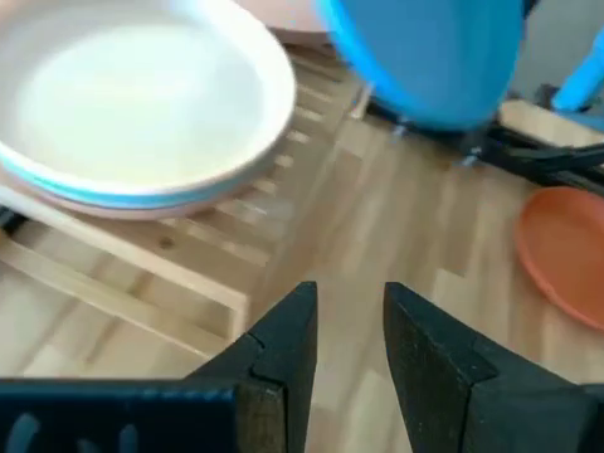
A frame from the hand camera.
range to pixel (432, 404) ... 0.07 metres
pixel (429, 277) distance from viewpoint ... 0.45 metres
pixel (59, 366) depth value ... 0.34 metres
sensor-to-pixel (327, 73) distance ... 0.35 metres
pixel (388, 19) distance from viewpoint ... 0.22 metres
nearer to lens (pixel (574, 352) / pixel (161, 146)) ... pixel (161, 146)
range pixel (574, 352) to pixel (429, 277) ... 0.18 metres
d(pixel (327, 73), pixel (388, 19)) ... 0.13 metres
